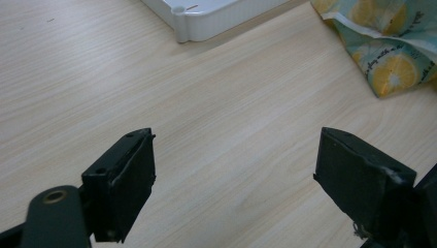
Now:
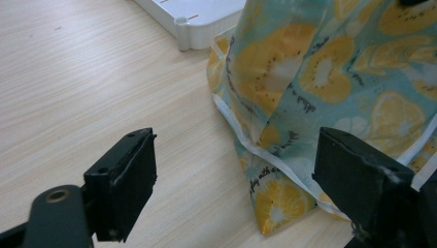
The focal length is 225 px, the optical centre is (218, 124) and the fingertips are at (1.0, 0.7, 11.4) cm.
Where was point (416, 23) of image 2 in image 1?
out of view
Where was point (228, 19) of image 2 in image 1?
[228, 8]
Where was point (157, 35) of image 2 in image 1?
[154, 27]
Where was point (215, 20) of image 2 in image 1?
[215, 9]
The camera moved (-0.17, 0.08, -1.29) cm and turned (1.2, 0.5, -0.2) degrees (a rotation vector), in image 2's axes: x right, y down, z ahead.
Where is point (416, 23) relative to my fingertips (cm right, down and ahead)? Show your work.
In image 1: out of view, so can't triangulate
Depth ≈ 16.2 cm
Right of the camera = (x − centre x) × depth / focal length = (416 − 218) × 16.2 / 225 = 14.3 cm
Down from the camera = (y − centre y) × depth / focal length = (23 − 124) × 16.2 / 225 = -7.3 cm
From the fingertips = (right, down, depth) − fingertips = (14.3, -7.3, 16.2) − (1.0, 0.7, 11.4) = (13.3, -8.0, 4.8) cm
Between the fingers? no
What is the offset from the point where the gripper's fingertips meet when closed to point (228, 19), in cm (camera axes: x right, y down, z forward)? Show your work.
In image 1: (228, 8)
Lens distortion: small
With the camera's turn undone = (228, 8) rotated by (-1.2, -0.5, 0.2) degrees = (226, 14)
Disparity in y = 14 − 19 = -5 px, too small to triangulate
Depth ≈ 26.4 cm
Right of the camera = (x − centre x) × depth / focal length = (228 − 218) × 26.4 / 225 = 1.2 cm
Down from the camera = (y − centre y) × depth / focal length = (19 − 124) × 26.4 / 225 = -12.3 cm
From the fingertips = (right, down, depth) − fingertips = (1.2, -12.3, 26.4) − (1.0, 0.7, 11.4) = (0.2, -13.0, 15.0) cm
Between the fingers? no
